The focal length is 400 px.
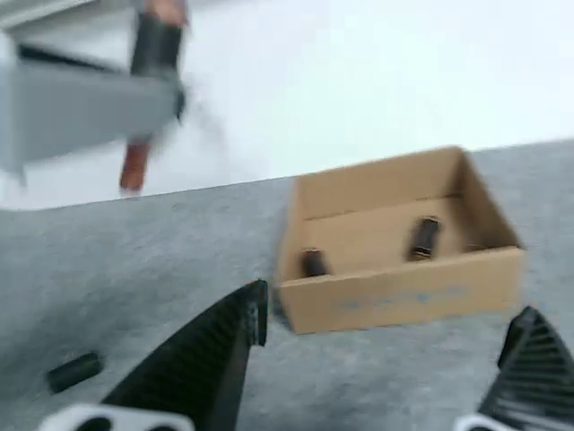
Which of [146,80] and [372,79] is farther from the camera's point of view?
[372,79]

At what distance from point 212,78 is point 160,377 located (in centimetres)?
42.4

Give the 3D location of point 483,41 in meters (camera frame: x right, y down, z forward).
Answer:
(0.182, -0.171, 0.399)

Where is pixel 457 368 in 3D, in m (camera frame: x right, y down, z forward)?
(0.096, 0.092, 0.244)

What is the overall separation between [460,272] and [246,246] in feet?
0.706

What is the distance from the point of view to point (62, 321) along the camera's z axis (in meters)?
0.372

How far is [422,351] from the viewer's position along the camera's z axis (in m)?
0.259

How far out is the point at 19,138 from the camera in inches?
3.66

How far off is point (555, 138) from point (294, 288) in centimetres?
35.1

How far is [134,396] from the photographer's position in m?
0.077

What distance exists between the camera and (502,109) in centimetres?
43.0

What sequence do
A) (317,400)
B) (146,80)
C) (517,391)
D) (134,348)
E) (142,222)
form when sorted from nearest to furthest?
(517,391) → (146,80) → (317,400) → (134,348) → (142,222)

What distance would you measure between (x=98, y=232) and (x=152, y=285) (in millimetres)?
165

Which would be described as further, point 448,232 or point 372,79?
point 372,79

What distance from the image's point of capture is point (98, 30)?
0.439 meters

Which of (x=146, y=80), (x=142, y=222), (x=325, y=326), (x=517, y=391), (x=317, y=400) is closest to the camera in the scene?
(x=517, y=391)

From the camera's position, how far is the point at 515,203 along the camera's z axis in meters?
0.360

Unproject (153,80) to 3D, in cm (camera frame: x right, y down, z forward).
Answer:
(-4.8, -4.5, 13.5)

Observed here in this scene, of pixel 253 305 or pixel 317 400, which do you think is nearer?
pixel 253 305

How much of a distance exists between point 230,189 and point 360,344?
0.300 meters

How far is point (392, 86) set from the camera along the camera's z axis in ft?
1.429

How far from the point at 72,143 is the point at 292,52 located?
1.195 ft

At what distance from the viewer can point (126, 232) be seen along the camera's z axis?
483 millimetres
